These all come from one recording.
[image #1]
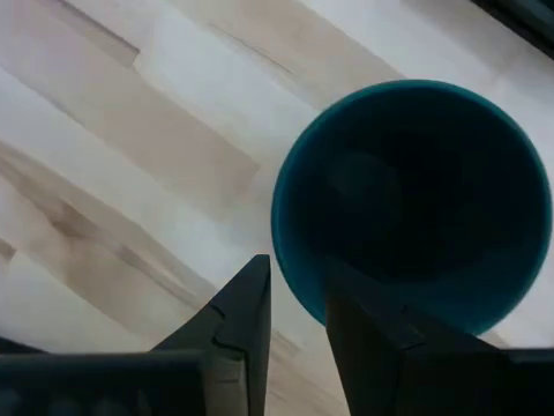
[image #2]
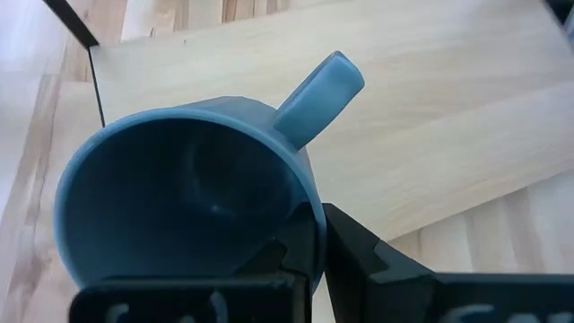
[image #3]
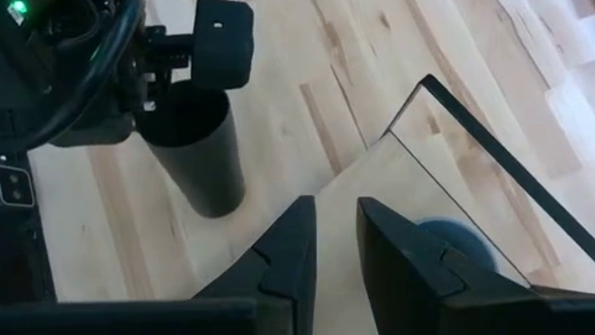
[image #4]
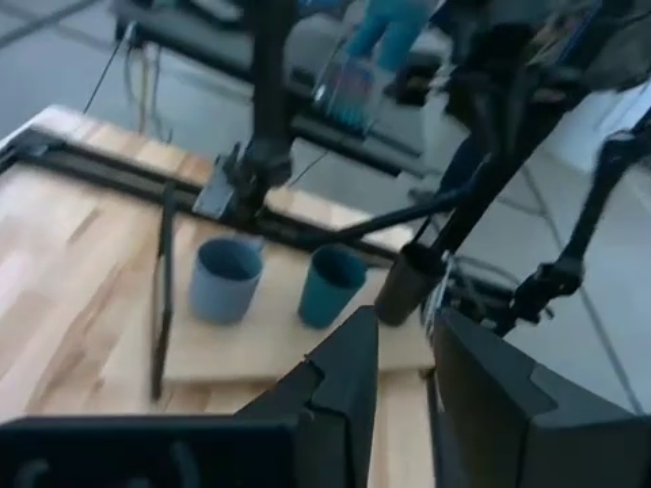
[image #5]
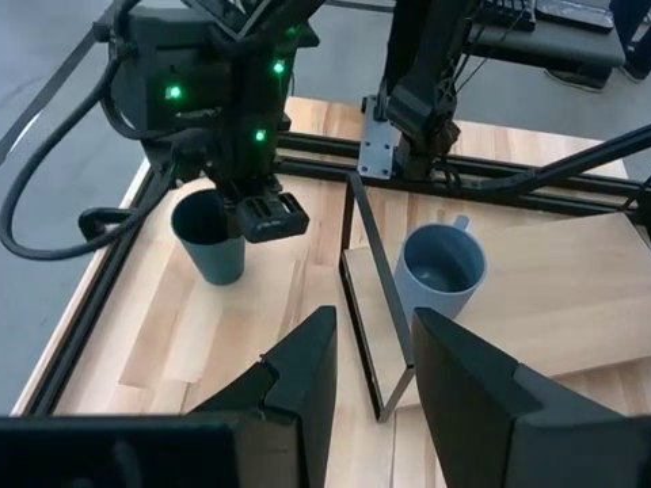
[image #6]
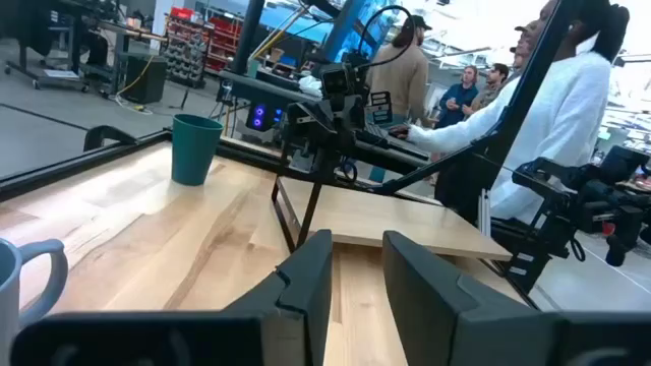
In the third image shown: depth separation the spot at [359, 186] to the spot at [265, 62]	78 mm
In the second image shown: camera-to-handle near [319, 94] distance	91 mm
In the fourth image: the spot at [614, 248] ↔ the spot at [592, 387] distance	1639 mm
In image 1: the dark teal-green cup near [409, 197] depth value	206 mm
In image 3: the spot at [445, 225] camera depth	306 mm
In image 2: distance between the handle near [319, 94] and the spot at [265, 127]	20 mm
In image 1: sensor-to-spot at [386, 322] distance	69 mm
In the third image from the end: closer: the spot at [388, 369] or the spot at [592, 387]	the spot at [388, 369]
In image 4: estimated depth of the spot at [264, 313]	637 mm
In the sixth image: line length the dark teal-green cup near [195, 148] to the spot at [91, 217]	187 mm
